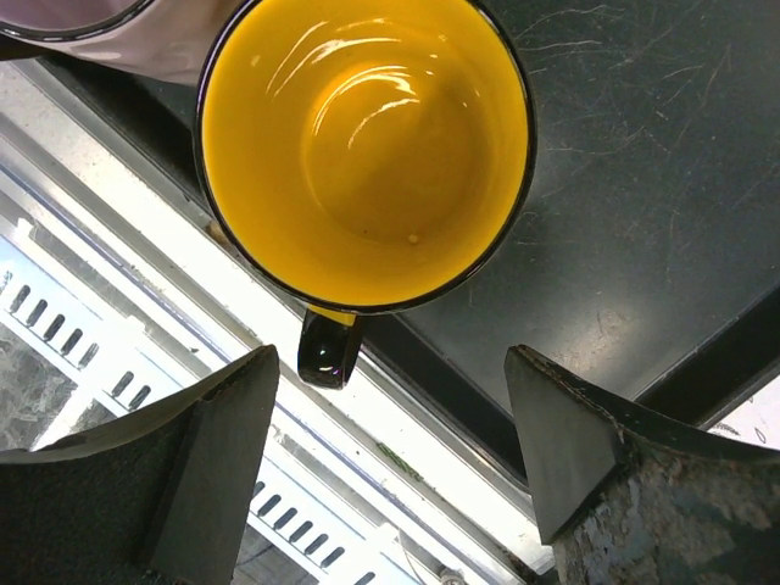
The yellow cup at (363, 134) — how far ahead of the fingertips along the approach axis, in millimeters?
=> 86 millimeters.
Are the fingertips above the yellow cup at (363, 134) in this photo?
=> No.
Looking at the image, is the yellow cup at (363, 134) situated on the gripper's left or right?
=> Left.
